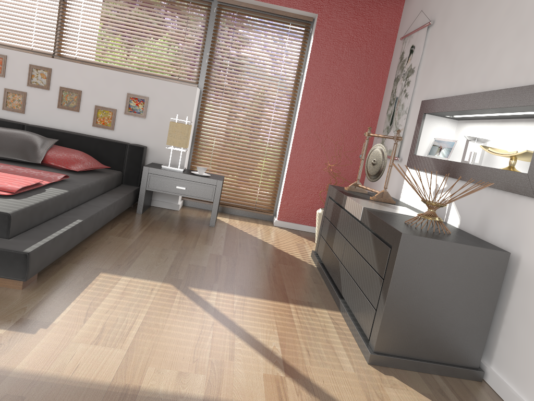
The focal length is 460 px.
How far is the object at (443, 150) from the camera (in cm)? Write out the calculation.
Edge pixels: (426, 155), (456, 141)
Physical size: about 23.7 cm
Size in the image = sqrt((456 - 426)^2 + (155 - 141)^2) = 33 px
Depth = focal length * physical size / size in the image = 460 * 23.7 / 33 = 330.4 cm
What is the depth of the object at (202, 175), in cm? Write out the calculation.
Edge pixels: (191, 172), (210, 175)
Physical size: about 17.9 cm
Size in the image = sqrt((210 - 191)^2 + (175 - 172)^2) = 19 px
Depth = focal length * physical size / size in the image = 460 * 17.9 / 19 = 433.4 cm
